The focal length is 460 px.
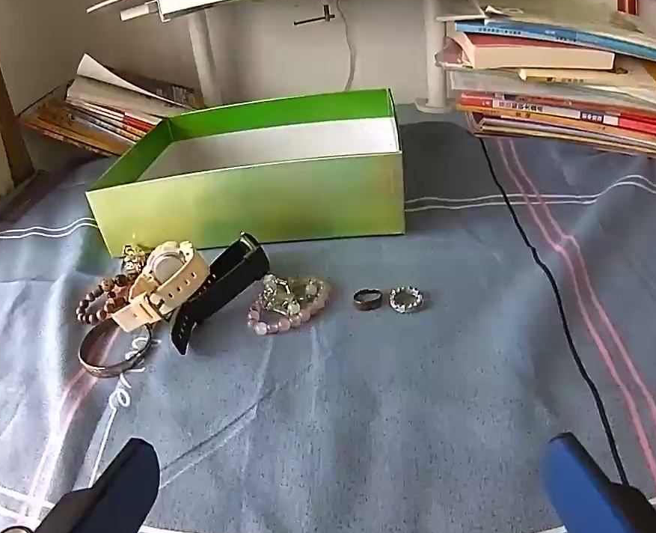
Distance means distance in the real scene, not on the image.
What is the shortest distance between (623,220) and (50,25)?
913 mm

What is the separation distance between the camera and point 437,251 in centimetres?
35.4

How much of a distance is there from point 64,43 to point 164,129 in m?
0.41

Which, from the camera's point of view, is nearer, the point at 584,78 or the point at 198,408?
the point at 198,408

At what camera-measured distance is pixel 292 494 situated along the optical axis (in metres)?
0.20

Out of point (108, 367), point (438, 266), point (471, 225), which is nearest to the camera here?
point (108, 367)

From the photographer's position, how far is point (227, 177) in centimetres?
35.3

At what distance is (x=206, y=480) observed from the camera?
0.21 metres

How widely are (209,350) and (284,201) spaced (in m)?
0.13

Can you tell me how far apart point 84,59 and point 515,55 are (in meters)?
0.55

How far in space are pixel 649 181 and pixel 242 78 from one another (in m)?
0.62

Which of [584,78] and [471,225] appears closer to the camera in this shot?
[471,225]

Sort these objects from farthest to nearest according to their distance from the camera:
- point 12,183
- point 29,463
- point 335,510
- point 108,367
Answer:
point 12,183, point 108,367, point 29,463, point 335,510

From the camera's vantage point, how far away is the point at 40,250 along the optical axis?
1.498ft

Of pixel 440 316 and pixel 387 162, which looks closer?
pixel 440 316

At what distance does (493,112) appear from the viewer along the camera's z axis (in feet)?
1.72

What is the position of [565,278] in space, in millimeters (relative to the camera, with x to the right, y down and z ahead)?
(170, 6, 300)

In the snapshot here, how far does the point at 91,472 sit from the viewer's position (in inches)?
8.79

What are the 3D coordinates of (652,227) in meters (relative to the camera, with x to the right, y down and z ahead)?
(0.298, -0.043, 0.348)

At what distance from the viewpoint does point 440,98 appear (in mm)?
650

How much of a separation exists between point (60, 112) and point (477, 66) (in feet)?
1.99

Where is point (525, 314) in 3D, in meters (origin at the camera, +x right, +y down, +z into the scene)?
(0.129, 0.030, 0.282)

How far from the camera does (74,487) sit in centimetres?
21.4
